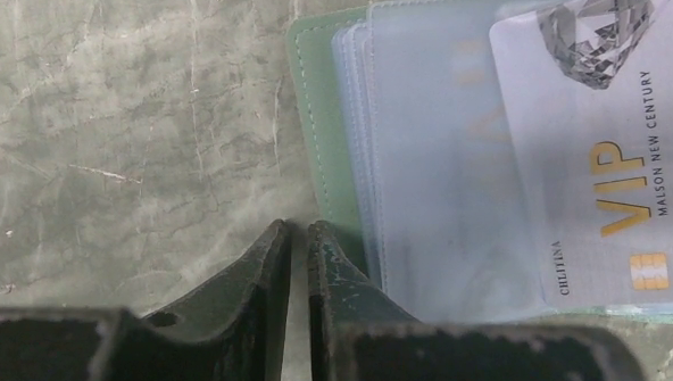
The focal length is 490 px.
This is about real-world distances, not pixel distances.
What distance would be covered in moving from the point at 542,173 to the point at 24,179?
0.15 metres

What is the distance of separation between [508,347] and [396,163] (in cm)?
10.0

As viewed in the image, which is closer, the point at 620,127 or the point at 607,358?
the point at 607,358

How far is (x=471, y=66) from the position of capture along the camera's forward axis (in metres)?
0.12

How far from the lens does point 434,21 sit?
0.396 feet

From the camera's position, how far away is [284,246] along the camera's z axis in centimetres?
13.2

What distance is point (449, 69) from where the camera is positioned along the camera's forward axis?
0.405ft

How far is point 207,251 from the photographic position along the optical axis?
154mm

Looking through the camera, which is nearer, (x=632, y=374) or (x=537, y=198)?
(x=632, y=374)

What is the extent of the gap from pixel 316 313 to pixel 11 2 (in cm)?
12.2

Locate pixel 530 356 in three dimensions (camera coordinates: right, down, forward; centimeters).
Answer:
(1.3, 1.1, 3.4)

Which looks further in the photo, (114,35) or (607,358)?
(114,35)

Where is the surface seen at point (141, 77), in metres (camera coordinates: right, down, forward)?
(-0.056, -0.032, 0.137)

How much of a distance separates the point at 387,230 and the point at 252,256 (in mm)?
43

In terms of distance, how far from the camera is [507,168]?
0.429ft

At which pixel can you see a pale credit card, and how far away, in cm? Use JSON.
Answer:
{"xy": [634, 124], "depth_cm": 12.0}

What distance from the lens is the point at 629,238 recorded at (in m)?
0.13

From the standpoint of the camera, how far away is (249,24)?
5.28 inches
